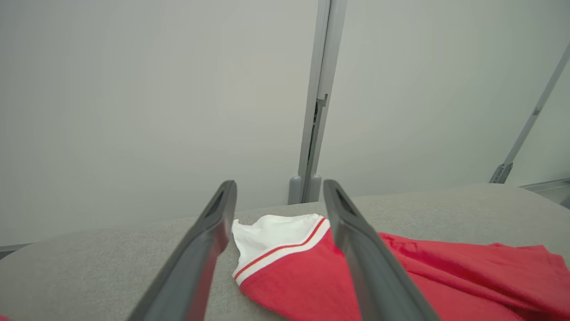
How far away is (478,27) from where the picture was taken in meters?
0.649

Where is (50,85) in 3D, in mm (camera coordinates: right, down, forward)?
(-505, -184, 436)

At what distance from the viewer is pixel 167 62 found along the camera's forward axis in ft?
1.581

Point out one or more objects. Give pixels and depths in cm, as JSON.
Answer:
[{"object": "garment", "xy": [311, 276], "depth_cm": 21.4}]

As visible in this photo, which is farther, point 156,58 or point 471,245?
point 156,58

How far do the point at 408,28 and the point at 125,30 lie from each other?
2.315 feet

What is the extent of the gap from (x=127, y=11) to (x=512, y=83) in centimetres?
125.0

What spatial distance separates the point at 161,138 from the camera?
1.811 ft

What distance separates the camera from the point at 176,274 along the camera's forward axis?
61mm

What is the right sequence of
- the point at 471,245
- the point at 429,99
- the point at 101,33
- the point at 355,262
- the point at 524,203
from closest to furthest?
the point at 355,262 → the point at 471,245 → the point at 101,33 → the point at 524,203 → the point at 429,99

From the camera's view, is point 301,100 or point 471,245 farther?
point 301,100

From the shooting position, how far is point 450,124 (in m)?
0.797

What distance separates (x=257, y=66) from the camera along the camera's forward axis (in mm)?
539

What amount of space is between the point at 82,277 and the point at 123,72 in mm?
430

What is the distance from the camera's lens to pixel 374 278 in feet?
0.203

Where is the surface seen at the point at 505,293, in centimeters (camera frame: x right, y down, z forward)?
(22.6, 12.6, 21.0)

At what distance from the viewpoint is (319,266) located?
0.747 ft

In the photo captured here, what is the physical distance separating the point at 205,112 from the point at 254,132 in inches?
5.36
